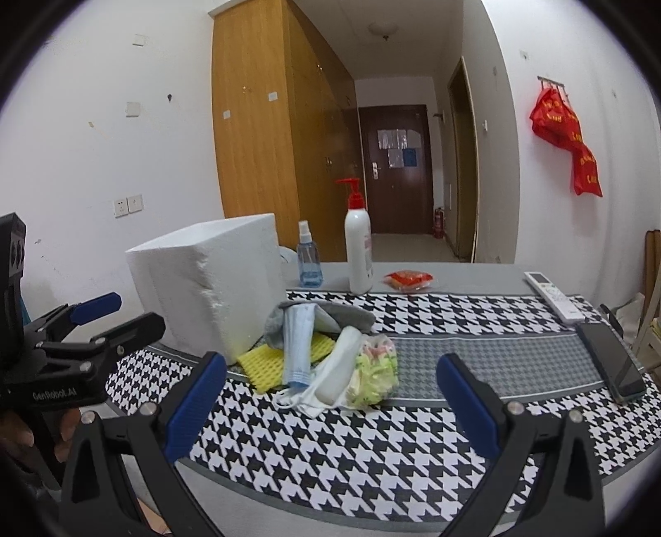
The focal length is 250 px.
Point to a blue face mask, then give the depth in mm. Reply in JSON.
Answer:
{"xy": [298, 347], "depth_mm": 248}

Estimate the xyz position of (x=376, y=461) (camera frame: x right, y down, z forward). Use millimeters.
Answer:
(37, 147, 165)

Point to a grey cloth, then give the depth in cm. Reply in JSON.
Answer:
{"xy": [343, 316], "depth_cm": 31.4}

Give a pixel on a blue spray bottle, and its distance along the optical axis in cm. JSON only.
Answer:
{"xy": [309, 260], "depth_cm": 48.3}

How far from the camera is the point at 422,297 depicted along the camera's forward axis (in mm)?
412

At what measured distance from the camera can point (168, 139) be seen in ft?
3.47

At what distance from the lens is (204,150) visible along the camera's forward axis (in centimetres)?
135.7

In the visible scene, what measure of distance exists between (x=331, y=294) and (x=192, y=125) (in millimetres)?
1539

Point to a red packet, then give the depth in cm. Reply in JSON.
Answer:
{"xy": [409, 280], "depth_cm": 42.7}

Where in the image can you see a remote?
(554,295)

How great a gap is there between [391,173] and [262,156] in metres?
2.64

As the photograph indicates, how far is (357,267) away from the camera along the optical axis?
0.42 m

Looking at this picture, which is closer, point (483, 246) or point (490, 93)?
point (490, 93)

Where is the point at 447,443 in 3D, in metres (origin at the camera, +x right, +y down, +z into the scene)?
(0.100, 0.139, 0.167)

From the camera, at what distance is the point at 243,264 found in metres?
0.31

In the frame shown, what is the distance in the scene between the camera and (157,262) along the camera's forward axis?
25.5cm

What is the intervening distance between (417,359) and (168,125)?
1.62 metres

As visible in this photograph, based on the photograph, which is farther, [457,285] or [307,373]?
[457,285]

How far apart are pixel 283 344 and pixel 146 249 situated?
21.3cm

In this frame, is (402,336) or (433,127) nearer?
(402,336)

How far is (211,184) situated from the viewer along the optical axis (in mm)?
1481

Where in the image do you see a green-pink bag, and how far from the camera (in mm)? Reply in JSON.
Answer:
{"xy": [374, 368], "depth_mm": 236}

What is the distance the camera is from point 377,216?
12.594 feet
